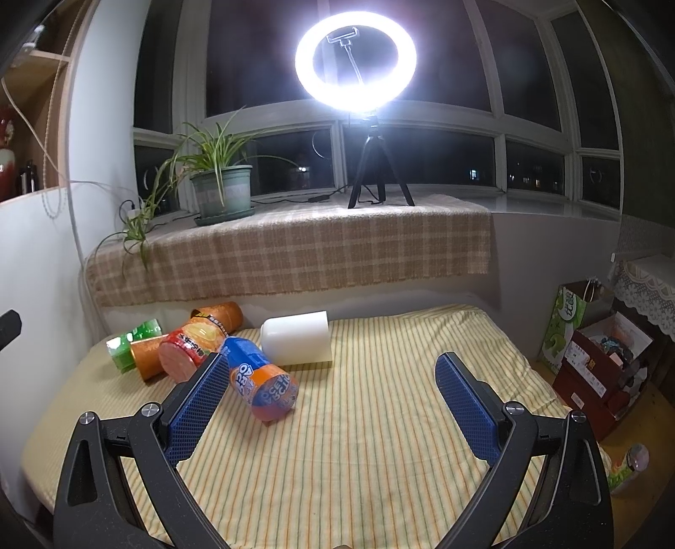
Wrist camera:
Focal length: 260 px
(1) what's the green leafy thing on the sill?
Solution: A potted plant
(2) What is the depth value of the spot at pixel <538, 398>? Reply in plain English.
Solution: Roughly 23.2 centimeters from the viewpoint.
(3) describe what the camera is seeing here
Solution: A gripper with two open jaws faces a striped cloth surface with several containers lying on their sides, in front of a windowsill holding a potted plant and a lit ring light.
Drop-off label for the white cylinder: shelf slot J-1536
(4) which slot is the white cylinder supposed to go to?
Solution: It should go to shelf slot J-1536.
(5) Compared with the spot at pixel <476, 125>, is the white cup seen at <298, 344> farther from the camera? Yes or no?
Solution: no
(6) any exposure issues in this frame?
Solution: Yes, the ring light is blown out to white while the windows behind it are dark.
